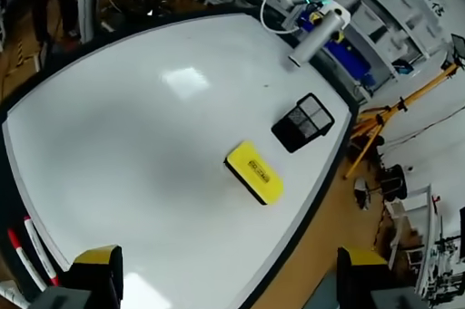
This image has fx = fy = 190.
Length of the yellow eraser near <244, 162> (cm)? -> 10.9
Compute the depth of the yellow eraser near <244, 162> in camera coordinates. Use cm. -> 31.5
